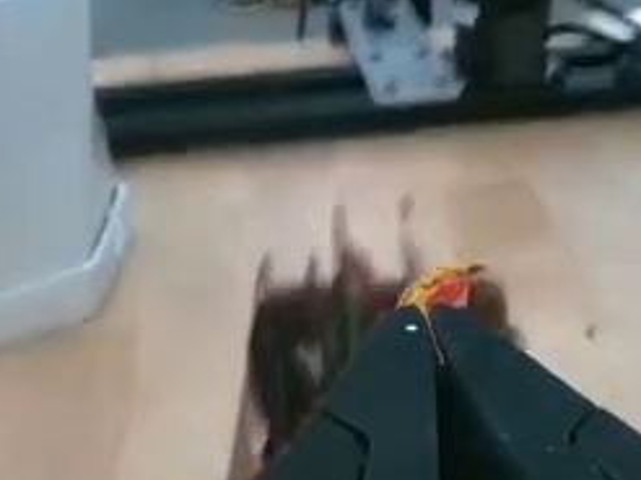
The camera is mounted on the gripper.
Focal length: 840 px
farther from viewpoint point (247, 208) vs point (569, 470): Point (247, 208).
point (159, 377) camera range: 12.6 inches.
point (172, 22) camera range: 126.5 inches.
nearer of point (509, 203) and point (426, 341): Point (426, 341).
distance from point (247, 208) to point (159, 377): 4.8 inches.
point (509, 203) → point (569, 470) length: 13.8 inches.
